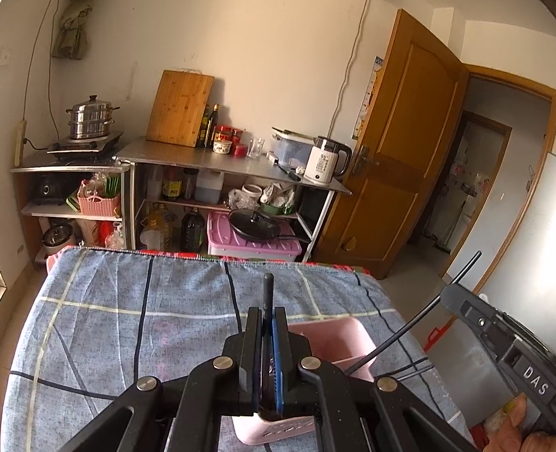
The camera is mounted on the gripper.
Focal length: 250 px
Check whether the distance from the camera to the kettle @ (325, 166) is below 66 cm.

no

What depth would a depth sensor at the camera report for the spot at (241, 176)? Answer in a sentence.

It's 162.8 cm away.

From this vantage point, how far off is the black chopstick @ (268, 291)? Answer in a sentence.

I'd estimate 13.1 cm.

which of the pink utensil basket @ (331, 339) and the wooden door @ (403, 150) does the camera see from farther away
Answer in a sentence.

I'd go with the wooden door.

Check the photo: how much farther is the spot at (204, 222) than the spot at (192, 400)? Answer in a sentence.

It's 148.9 cm farther away.

